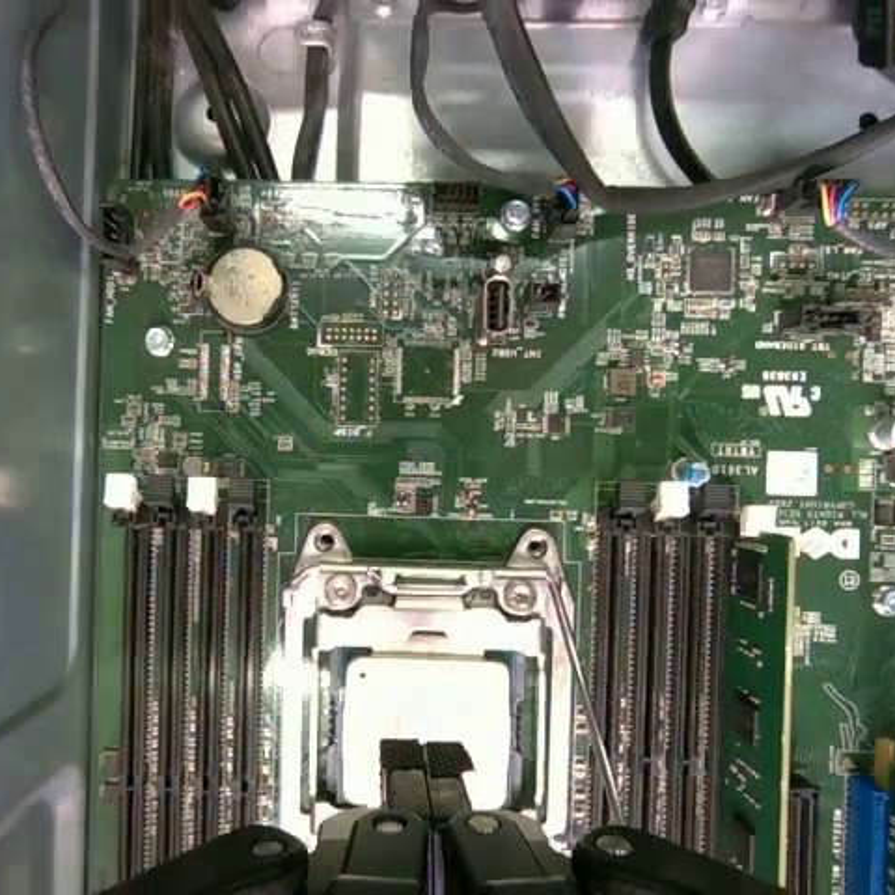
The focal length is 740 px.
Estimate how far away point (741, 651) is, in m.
0.179
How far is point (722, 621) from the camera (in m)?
0.187
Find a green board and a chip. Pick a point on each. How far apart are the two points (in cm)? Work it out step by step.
Green board: pixel (364, 414), depth ≈ 19.7 cm
Chip: pixel (713, 261), depth ≈ 19.3 cm
Offset across the image ≈ 10.0 cm
Depth offset = 19.7 - 19.3 = 0.4 cm
Straight-line distance = √(offset across the image² + depth offset²) = √(10.0² + 0.4²) = 10.0 cm
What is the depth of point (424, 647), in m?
0.190
